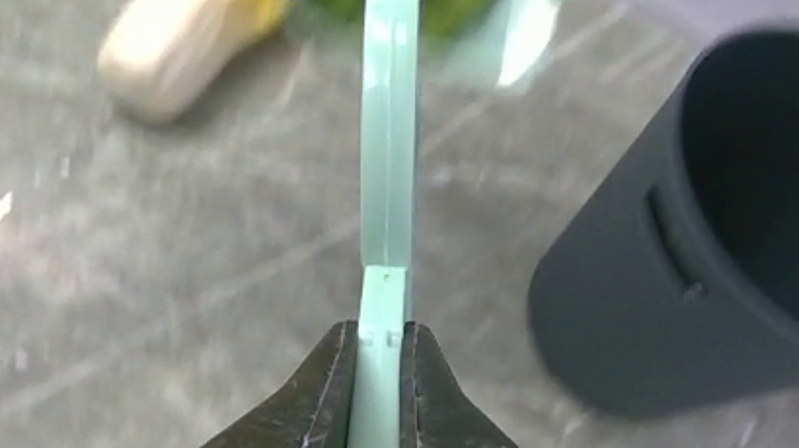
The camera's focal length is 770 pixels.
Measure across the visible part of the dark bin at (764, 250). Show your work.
Physical span ≈ 18.3 cm
Opposite edges: (719, 42), (788, 386)
Apparent span = √((788 − 719)² + (386 − 42)²) = 351 px
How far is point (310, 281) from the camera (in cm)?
56.1
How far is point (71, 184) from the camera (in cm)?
55.1
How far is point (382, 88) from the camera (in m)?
0.14
